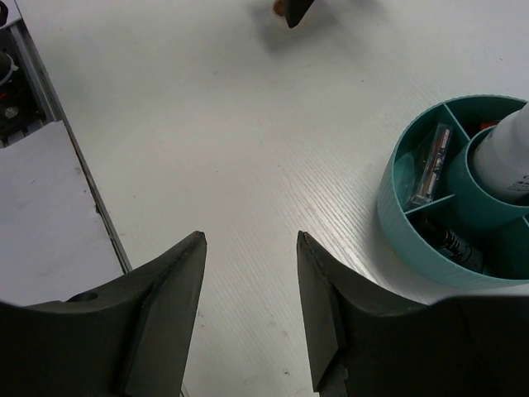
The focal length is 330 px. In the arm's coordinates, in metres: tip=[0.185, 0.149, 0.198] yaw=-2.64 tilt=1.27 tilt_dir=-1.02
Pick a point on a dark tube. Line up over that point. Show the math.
Dark tube: pixel (456, 246)
Spot straight below the gripper: (282, 289)
Offset right in the picture ≈ 0.138 m
Offset up in the picture ≈ 0.020 m
Picture right, in the arm's axes = (cos(yaw), sin(yaw)) = (cos(-2.64), sin(-2.64)) = (-0.877, -0.481)
Picture up, in the arm's axes = (-sin(yaw), cos(yaw)) = (0.481, -0.877)
Move = offset right · picture right + offset up · picture up = 0.138 · (-0.877, -0.481) + 0.020 · (0.481, -0.877) = (-0.111, -0.084) m
Goal = tip + move = (0.185, 0.149) + (-0.111, -0.084) = (0.074, 0.065) m
Length of the move = √((-0.111)² + (-0.084)²) = 0.139 m
Lined up before moving (within 0.02 m)? 0.139 ≥ 0.02, so no
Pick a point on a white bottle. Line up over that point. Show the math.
White bottle: pixel (508, 153)
Spot straight below the gripper: (282, 289)
Offset right in the picture ≈ 0.145 m
Offset up in the picture ≈ 0.058 m
Picture right, in the arm's axes = (cos(yaw), sin(yaw)) = (cos(-2.64), sin(-2.64)) = (-0.877, -0.481)
Picture up, in the arm's axes = (-sin(yaw), cos(yaw)) = (0.481, -0.877)
Move = offset right · picture right + offset up · picture up = 0.145 · (-0.877, -0.481) + 0.058 · (0.481, -0.877) = (-0.099, -0.121) m
Goal = tip + move = (0.185, 0.149) + (-0.099, -0.121) = (0.086, 0.028) m
Length of the move = √((-0.099)² + (-0.121)²) = 0.156 m
Lined up before moving (within 0.02 m)? 0.156 ≥ 0.02, so no
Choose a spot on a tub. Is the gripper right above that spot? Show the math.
Tub: pixel (413, 219)
Spot straight below the gripper: (282, 289)
Offset right in the picture ≈ 0.106 m
Offset up in the picture ≈ 0.039 m
Picture right, in the arm's axes = (cos(yaw), sin(yaw)) = (cos(-2.64), sin(-2.64)) = (-0.877, -0.481)
Picture up, in the arm's axes = (-sin(yaw), cos(yaw)) = (0.481, -0.877)
Move = offset right · picture right + offset up · picture up = 0.106 · (-0.877, -0.481) + 0.039 · (0.481, -0.877) = (-0.074, -0.085) m
Goal = tip + move = (0.185, 0.149) + (-0.074, -0.085) = (0.111, 0.064) m
Length of the move = √((-0.074)² + (-0.085)²) = 0.113 m
Lined up (within 0.02 m)? 0.113 ≥ 0.02, so no
